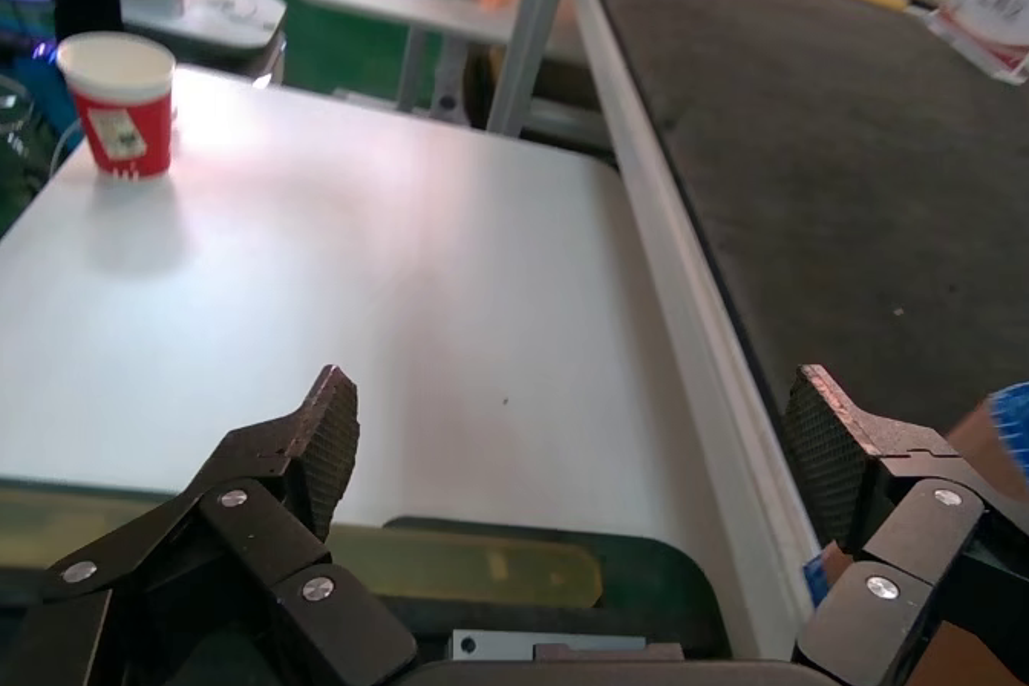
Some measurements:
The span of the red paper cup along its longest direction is 123 mm.
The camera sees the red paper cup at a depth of 546 mm.
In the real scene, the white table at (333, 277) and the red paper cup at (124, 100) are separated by 219 mm, point to point.
